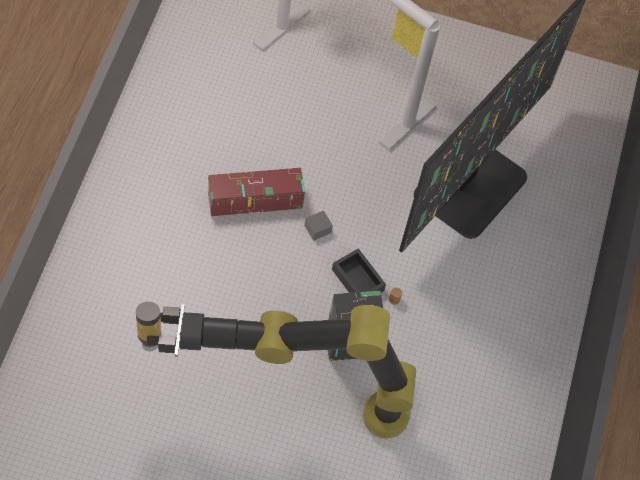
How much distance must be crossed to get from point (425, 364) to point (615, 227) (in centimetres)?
47.5

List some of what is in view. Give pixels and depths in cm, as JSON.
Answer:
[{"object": "block", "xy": [318, 225], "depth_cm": 292.2}, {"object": "monitor", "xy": [471, 153], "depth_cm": 280.6}]

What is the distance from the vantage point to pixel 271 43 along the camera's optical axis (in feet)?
10.381

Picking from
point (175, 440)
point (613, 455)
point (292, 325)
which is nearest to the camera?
point (292, 325)

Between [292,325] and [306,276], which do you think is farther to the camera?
[306,276]

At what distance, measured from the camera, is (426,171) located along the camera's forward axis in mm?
2576

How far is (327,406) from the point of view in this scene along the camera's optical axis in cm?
276.5

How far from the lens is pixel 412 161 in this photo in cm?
305.4

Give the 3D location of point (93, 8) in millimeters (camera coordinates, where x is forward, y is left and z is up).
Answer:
(4031, 646, 660)

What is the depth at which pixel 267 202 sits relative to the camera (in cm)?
292.9

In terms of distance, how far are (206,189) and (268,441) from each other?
57.4 centimetres

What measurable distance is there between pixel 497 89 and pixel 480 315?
1.635 ft

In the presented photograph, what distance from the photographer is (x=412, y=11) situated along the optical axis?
2.784m

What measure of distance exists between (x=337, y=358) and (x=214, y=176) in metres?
0.457

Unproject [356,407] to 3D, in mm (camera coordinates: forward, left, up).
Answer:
(2769, -71, -328)

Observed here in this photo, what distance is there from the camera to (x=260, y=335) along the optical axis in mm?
2522

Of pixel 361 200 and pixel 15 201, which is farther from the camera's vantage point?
pixel 15 201

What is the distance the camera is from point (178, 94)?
3085 mm
